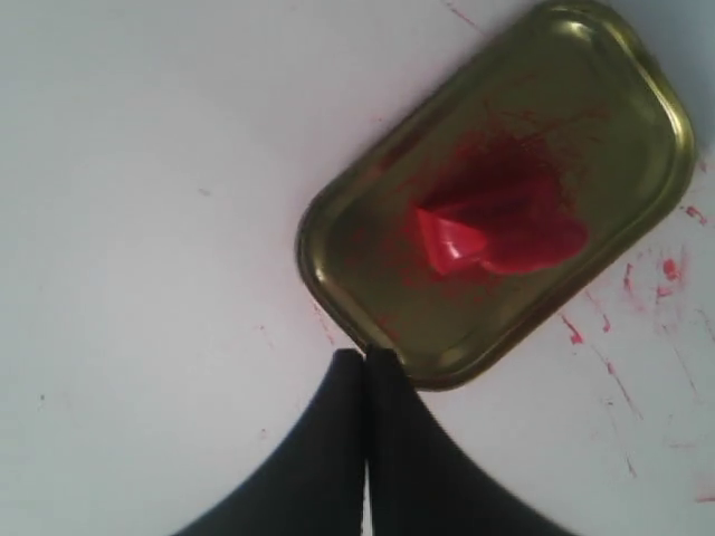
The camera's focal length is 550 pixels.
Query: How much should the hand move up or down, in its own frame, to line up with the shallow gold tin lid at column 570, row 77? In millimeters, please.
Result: up: 58
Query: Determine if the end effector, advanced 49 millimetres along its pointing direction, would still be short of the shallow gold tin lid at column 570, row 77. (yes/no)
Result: yes
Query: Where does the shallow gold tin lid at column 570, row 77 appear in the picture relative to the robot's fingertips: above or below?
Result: above
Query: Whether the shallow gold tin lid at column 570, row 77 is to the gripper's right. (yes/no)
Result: yes
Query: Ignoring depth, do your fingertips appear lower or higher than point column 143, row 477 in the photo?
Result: higher
